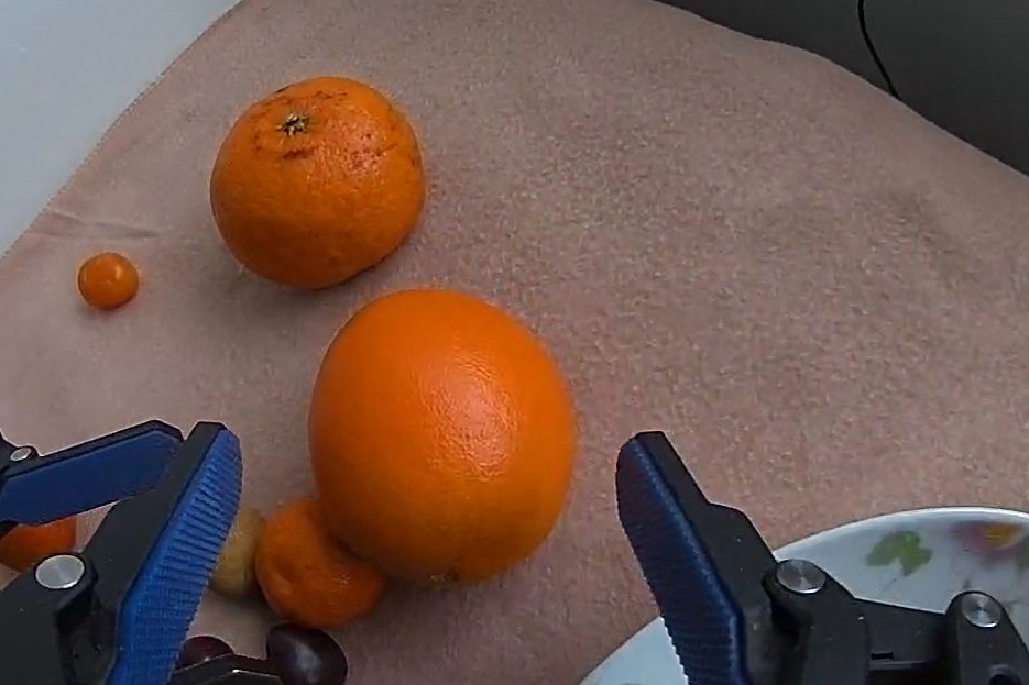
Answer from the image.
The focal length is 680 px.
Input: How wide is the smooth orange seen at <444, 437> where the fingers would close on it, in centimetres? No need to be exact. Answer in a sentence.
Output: A grasp on the smooth orange seen at <444, 437> requires a jaw opening of about 6 cm.
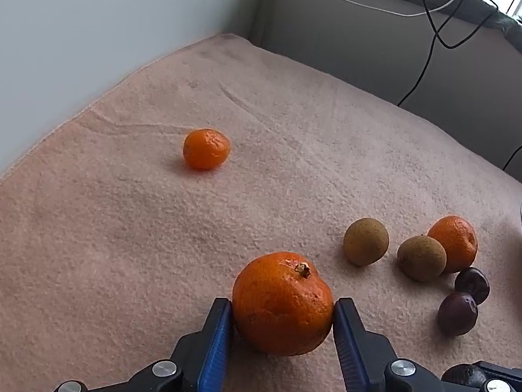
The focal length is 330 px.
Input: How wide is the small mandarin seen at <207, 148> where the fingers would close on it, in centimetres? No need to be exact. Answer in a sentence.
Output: A grasp on the small mandarin seen at <207, 148> requires a jaw opening of about 3 cm.
